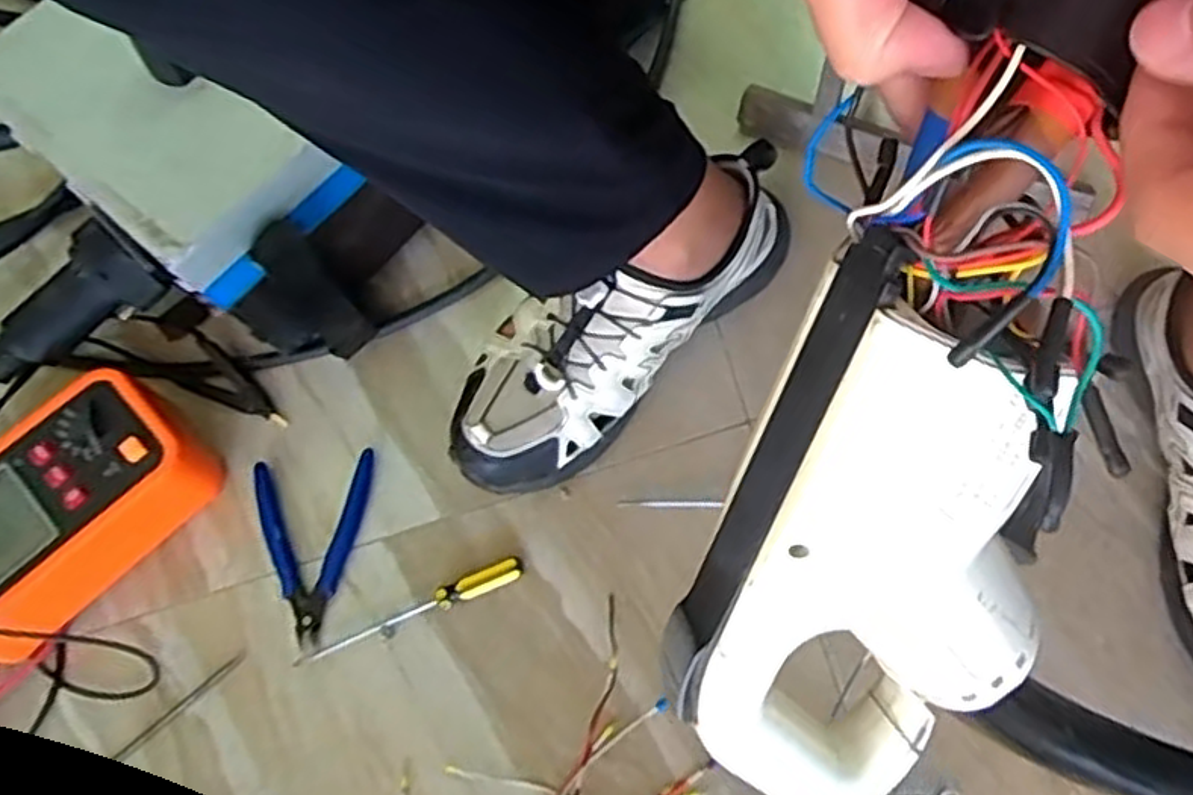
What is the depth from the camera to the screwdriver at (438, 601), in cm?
57.9
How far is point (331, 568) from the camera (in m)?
0.590
